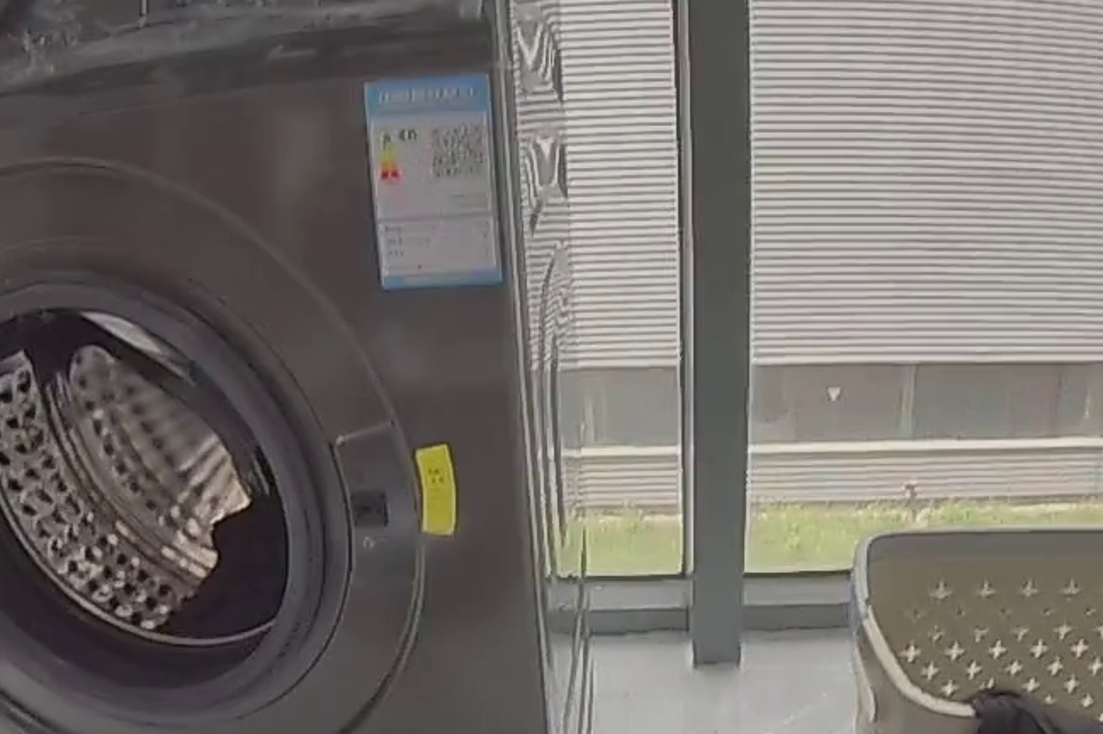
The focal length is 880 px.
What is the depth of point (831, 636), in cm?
122.5
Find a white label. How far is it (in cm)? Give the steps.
Position in the image: (430, 129)
Edges: (426, 78), (438, 285)
Span in the image = sqrt((438 - 426)^2 + (285 - 78)^2) = 207 px
Actual span ≈ 11.1 cm
Depth = focal length * actual span / span in the image = 880 * 11.1 / 207 = 47.2 cm
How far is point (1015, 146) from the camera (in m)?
1.031
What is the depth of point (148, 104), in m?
0.439
